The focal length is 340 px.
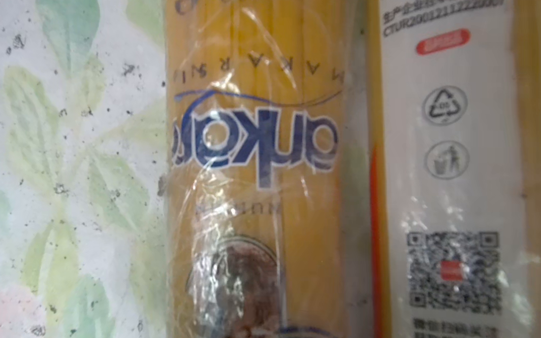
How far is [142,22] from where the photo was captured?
0.478 feet

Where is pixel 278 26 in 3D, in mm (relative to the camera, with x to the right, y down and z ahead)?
(1, -40, 111)

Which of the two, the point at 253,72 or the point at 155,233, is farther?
the point at 155,233

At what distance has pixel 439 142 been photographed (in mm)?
118

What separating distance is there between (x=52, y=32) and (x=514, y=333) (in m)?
0.198

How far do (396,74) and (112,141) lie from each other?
0.110 metres

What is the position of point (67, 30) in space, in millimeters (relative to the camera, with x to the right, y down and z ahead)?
(-91, -58, 144)

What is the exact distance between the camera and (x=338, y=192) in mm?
121

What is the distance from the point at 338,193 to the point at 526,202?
0.049 metres

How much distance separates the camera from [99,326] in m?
0.132

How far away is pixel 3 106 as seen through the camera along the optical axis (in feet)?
0.459

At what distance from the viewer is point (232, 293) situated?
10.4 centimetres

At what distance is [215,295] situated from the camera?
104 mm

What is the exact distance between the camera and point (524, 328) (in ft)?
0.355

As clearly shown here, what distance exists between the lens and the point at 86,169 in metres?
0.138

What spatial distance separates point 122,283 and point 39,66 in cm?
9.9

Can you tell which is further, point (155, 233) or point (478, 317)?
point (155, 233)

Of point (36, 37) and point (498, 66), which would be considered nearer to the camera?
point (498, 66)

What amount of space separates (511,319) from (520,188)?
0.035 metres

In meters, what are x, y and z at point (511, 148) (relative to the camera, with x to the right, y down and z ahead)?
(0.066, -0.004, 0.113)
